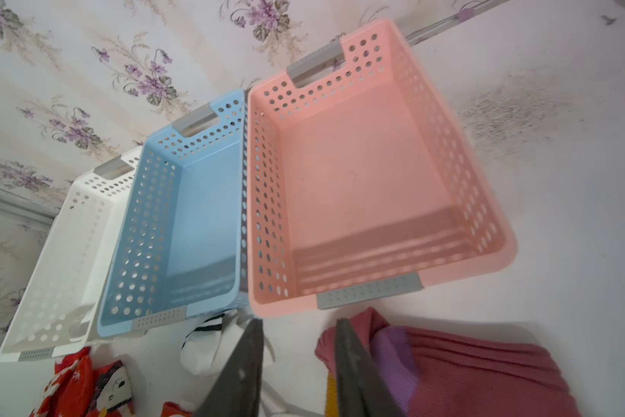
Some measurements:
- jaw tips to the blue basket at (x=176, y=276) forward along the approach axis: 23 cm
- forward fingertip travel left to the pink basket at (x=374, y=214): 19 cm
- the pink basket at (x=374, y=214) lateral side relative to the gripper: right
- lateral gap from the fingertips to the blue basket at (x=176, y=276): left 18 cm
